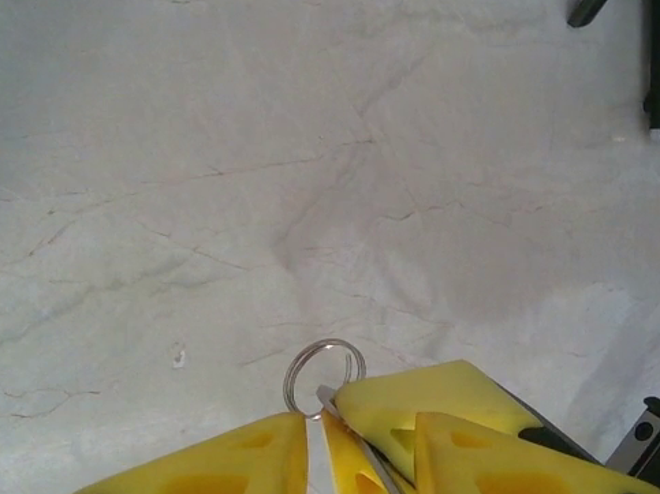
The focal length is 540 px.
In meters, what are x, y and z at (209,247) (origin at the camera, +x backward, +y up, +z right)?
(-0.267, 0.000, -0.059)

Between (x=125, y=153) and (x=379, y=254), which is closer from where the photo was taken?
(x=125, y=153)

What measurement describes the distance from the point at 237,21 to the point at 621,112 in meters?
0.378

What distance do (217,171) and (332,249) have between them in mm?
80

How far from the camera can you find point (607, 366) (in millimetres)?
501

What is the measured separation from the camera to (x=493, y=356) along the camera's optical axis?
401 mm

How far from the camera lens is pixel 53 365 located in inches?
9.16

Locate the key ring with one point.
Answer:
[324, 377]

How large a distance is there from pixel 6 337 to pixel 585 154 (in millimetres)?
431

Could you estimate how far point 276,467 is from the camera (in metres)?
0.071

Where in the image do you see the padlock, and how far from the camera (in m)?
(592, 0), 0.394 m

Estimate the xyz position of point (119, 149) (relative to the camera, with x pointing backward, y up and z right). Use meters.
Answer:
(-0.239, 0.043, -0.092)

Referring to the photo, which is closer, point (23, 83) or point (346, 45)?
point (23, 83)

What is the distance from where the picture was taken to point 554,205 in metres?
0.427

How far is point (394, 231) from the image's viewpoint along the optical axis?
0.333m

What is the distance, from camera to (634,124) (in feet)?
1.612

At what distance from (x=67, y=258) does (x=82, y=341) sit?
0.122 ft

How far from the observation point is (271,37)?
0.274 metres

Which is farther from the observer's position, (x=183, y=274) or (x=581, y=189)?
(x=581, y=189)
